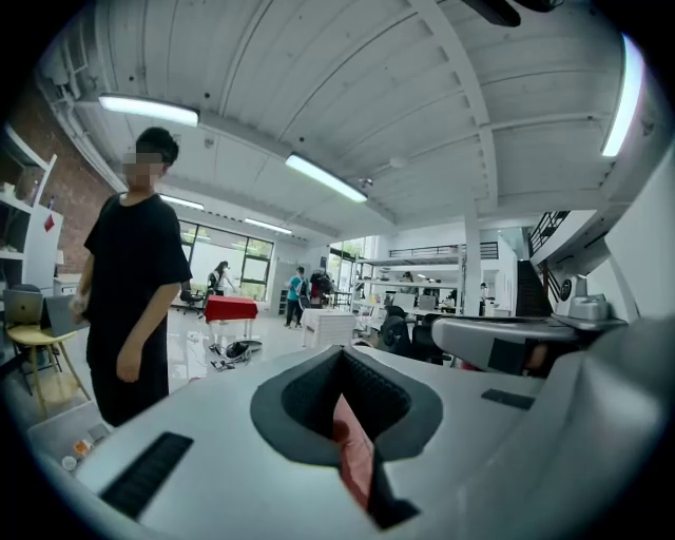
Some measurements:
Does the camera see the point at column 296, row 127 from a shorter distance than the point at column 478, row 200?
yes
Need to know the nearer one: the point at column 253, row 136 or the point at column 396, row 322.
the point at column 396, row 322
what is distance of the point at column 265, row 182 to the camera
Round it. Say it as you would aloud.
two hundred forty-six centimetres
what is distance of the point at column 195, row 277 to the camera
Round it. Say it as you would aloud.
three hundred seventy-three centimetres
The point at column 267, row 166 is how far from the camera? Round it. Say it as you would aloud.
two hundred two centimetres
If you stretched a string from the point at column 396, row 322 straight to the point at column 478, row 200, how long would it be? Round it. Say it as you would aloud.
two hundred sixty-two centimetres
